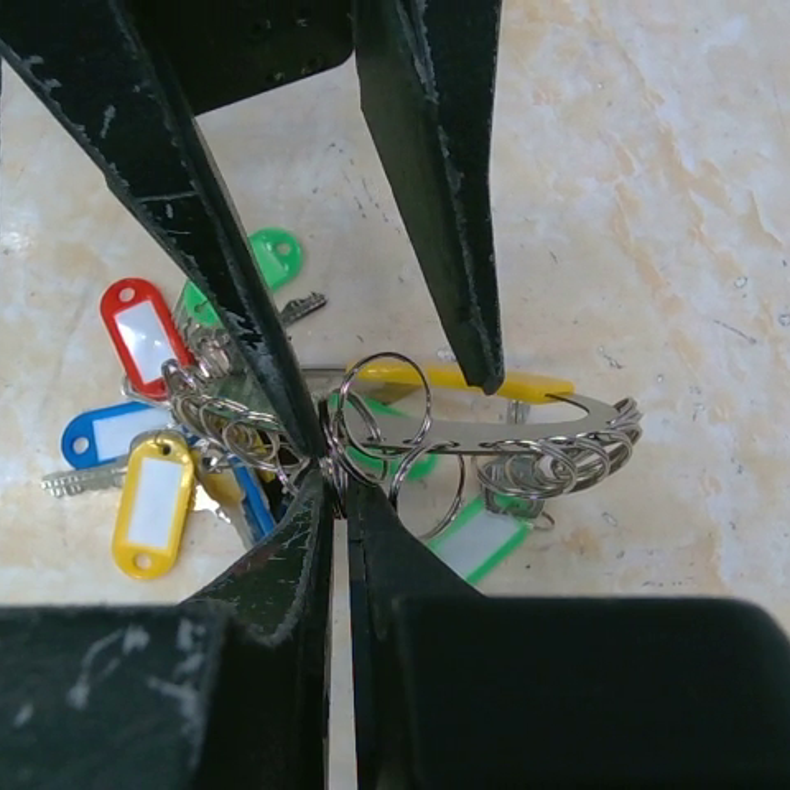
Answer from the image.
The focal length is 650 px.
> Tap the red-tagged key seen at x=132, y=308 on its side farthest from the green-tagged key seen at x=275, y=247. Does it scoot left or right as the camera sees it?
right
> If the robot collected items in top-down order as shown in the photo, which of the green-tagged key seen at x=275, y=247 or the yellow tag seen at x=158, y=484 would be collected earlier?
the green-tagged key
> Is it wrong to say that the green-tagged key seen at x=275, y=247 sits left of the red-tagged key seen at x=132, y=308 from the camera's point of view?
yes
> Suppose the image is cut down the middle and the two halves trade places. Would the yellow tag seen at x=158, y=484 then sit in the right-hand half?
yes
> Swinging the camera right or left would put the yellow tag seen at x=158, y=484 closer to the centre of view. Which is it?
left
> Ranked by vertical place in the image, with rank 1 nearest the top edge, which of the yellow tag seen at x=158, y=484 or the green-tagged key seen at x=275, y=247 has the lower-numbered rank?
the green-tagged key
